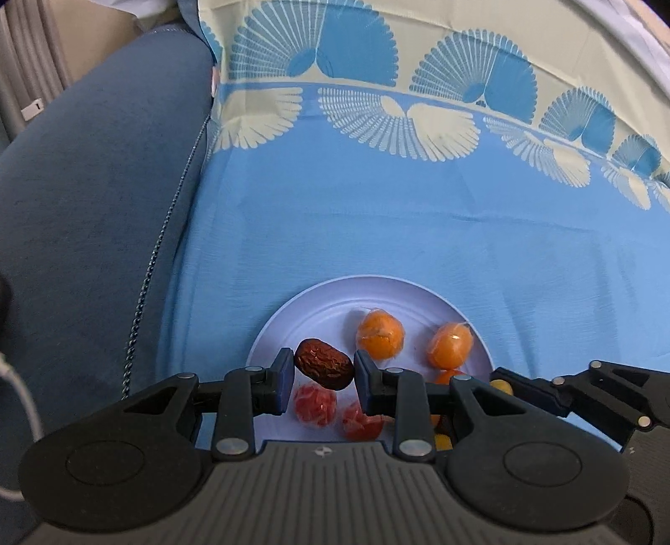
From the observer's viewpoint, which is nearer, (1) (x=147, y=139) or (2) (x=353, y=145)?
(1) (x=147, y=139)

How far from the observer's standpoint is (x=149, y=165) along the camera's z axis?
0.234 meters

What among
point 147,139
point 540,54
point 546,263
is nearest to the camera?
point 147,139

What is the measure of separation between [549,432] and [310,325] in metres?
0.207

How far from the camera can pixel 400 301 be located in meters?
0.265

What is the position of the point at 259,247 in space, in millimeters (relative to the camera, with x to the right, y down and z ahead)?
(-66, -32, 302)

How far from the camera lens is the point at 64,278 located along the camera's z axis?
0.135 m

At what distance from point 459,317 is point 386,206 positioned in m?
0.158

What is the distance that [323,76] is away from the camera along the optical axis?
41.6cm

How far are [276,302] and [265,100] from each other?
1.104 feet

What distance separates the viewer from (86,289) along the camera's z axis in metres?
0.151

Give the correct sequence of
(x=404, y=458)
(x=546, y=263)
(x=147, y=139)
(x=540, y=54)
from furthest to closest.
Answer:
(x=540, y=54)
(x=546, y=263)
(x=147, y=139)
(x=404, y=458)

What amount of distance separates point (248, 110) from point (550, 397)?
501 mm

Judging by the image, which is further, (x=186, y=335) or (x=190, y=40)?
(x=190, y=40)

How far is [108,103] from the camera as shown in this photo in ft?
0.671

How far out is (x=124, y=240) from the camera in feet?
0.650

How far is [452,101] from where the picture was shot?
0.457 m

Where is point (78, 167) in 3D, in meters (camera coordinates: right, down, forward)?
(-0.180, -0.081, 0.162)

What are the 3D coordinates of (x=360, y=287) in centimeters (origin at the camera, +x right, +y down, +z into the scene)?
(2.9, 0.6, 26.4)

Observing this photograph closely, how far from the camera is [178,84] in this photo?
28.4 centimetres

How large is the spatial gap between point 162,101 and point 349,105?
29.8 centimetres

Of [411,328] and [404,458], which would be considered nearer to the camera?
[404,458]

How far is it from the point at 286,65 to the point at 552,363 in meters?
0.527
